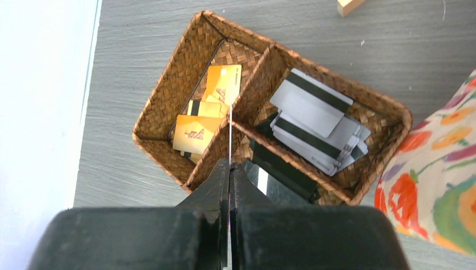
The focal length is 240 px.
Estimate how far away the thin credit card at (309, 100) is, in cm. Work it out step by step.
Real size ≈ 8.4 cm
Edges: (282, 83), (340, 120)
Size in the image = √((340 - 282)² + (120 - 83)²) = 69 px
Depth = focal length × real size / size in the image = 240 × 8.4 / 69 = 29.2 cm
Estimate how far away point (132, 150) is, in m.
0.42
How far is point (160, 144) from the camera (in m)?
0.36
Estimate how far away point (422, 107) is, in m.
0.27
